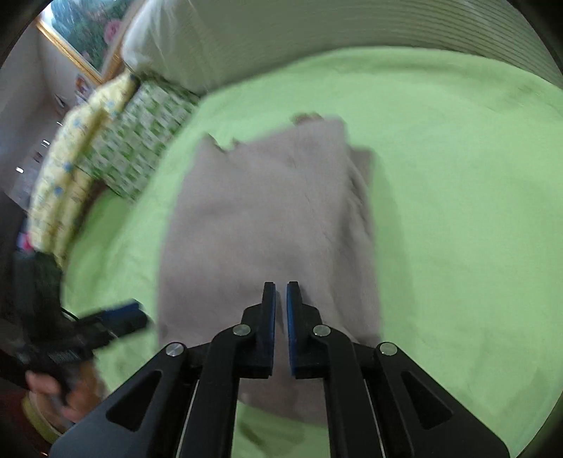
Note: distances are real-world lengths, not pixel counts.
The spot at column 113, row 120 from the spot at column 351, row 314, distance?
68 cm
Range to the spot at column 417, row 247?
15 cm
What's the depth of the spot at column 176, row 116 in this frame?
44 cm
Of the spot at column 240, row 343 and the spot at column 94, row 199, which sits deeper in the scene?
the spot at column 94, row 199
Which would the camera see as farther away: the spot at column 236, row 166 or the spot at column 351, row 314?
the spot at column 236, row 166
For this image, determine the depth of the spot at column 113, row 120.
40 cm
